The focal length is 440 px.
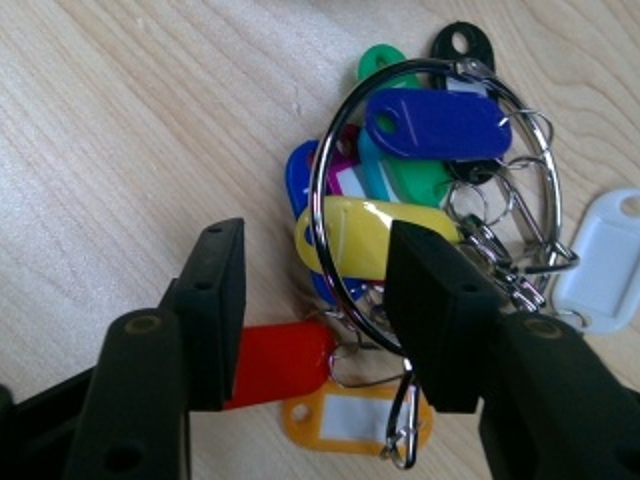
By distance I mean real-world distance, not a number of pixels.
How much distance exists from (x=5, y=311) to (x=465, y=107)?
13.9cm

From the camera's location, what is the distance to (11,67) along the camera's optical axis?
105mm

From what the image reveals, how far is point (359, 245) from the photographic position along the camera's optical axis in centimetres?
11.7

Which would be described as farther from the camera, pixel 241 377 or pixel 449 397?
pixel 241 377

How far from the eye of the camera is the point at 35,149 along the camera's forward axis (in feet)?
0.36

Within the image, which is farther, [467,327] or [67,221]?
[67,221]

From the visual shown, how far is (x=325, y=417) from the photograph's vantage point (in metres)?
0.13

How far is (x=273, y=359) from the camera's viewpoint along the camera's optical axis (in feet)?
0.39

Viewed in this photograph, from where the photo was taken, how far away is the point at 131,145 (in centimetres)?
11.4

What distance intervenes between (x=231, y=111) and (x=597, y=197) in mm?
124

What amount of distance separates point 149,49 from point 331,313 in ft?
0.30

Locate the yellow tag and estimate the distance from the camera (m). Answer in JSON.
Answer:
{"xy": [359, 235], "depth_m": 0.117}

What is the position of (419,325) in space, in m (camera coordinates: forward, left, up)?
(0.083, -0.018, -0.016)

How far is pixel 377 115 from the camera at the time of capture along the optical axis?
0.380 feet

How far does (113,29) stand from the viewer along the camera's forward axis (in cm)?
11.0

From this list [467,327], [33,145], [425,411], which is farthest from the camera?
[425,411]

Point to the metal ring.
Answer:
(319, 201)

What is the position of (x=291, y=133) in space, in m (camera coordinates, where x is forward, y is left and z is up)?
(0.125, 0.009, 0.031)
